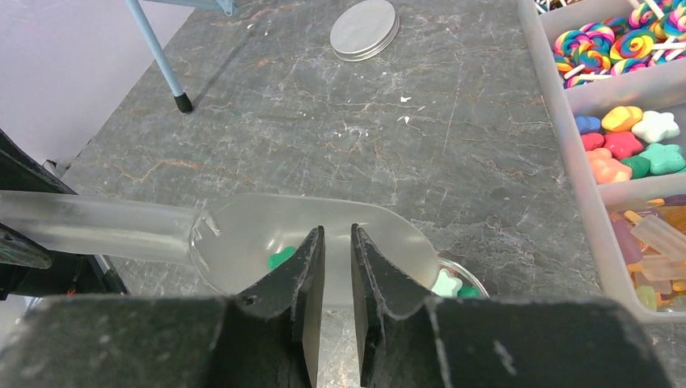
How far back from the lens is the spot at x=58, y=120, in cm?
The estimated depth of the spot at x=58, y=120 from the camera is 63 centimeters.

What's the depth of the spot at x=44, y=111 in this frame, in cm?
The depth of the spot at x=44, y=111 is 61 centimeters.

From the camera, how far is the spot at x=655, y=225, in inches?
The estimated depth of the spot at x=655, y=225 from the camera is 8 inches.

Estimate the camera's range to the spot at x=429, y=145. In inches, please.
The camera sees the spot at x=429, y=145 at a depth of 13 inches.

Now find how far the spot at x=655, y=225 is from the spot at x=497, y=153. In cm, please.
The vector from the spot at x=497, y=153 to the spot at x=655, y=225 has a length of 12 centimeters.

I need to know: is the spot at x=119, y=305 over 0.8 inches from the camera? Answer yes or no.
yes

